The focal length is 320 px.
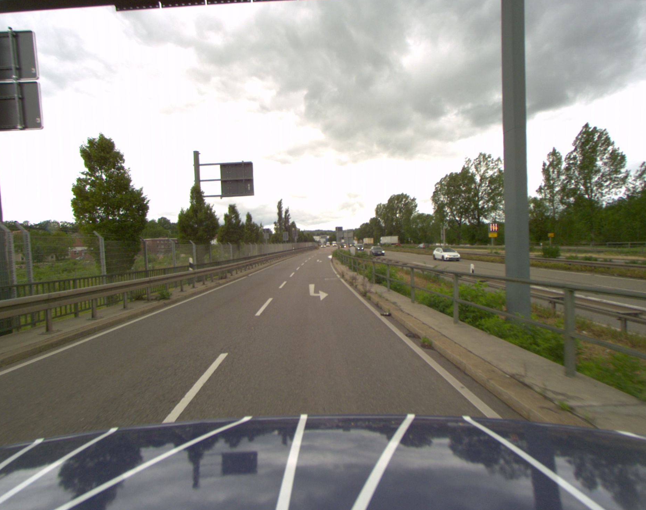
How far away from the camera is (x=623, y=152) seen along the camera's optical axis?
48750 millimetres

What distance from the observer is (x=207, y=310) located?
9557 millimetres

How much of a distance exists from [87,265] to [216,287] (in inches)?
273

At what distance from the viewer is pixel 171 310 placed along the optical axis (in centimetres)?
964

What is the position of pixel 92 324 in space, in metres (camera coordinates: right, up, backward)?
(-5.61, -1.68, -7.31)

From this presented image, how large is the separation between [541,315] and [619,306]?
5161 mm

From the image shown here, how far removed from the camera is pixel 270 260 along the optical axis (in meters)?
35.3

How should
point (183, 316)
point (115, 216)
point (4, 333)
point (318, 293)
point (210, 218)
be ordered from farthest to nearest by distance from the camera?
point (210, 218) → point (318, 293) → point (115, 216) → point (183, 316) → point (4, 333)

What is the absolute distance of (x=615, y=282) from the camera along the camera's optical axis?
18.7 metres

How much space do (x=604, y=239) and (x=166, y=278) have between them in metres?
70.6

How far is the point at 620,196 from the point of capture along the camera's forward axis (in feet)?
168

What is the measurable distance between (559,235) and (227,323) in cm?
7846

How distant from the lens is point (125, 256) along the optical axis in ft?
34.1

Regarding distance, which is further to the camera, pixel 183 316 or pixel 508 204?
pixel 183 316

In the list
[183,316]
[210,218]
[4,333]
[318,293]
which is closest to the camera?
[4,333]

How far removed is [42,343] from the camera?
581 cm

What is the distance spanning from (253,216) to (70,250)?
2665cm

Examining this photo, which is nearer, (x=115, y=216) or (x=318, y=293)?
(x=115, y=216)

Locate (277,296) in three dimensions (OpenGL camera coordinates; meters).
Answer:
(-1.86, -1.61, -12.30)

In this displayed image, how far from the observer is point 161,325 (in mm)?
7650

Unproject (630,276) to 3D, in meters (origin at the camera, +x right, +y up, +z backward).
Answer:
(17.61, -1.25, -19.44)

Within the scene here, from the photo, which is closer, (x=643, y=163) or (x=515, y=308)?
(x=515, y=308)

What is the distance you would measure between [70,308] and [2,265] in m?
1.51
